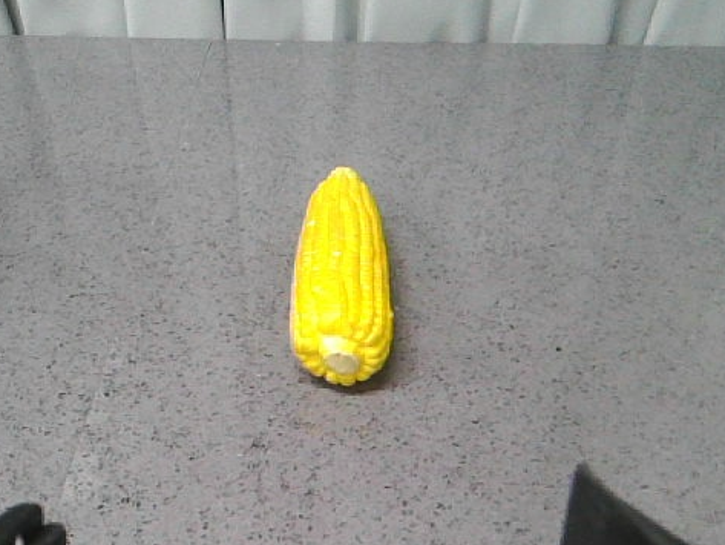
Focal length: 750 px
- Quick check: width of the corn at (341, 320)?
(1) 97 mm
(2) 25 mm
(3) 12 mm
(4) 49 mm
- 4
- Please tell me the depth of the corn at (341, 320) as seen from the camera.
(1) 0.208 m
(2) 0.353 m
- 2
